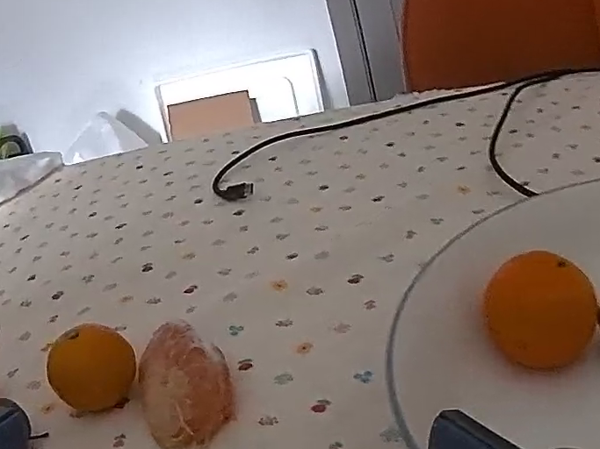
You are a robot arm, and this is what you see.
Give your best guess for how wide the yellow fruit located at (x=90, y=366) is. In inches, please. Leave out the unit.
1.5
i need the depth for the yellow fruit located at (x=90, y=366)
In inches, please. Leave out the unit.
10.4
